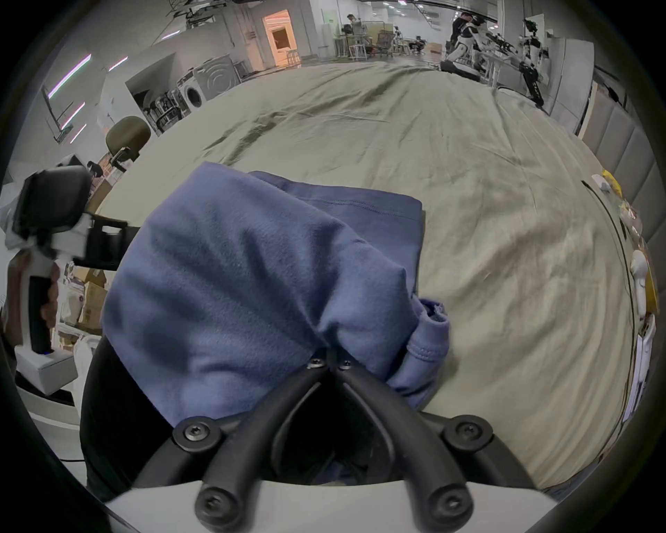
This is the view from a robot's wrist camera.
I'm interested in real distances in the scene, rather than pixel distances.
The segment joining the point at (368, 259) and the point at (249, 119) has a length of 0.380 metres.
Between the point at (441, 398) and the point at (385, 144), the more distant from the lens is the point at (385, 144).
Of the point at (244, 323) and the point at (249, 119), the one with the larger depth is the point at (249, 119).
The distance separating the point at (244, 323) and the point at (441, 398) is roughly 0.123 metres.
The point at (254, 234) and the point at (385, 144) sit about 0.175 metres from each other.
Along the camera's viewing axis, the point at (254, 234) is 0.110 metres out.
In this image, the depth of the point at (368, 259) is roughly 0.099 metres.
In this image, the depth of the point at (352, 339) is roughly 0.090 metres.
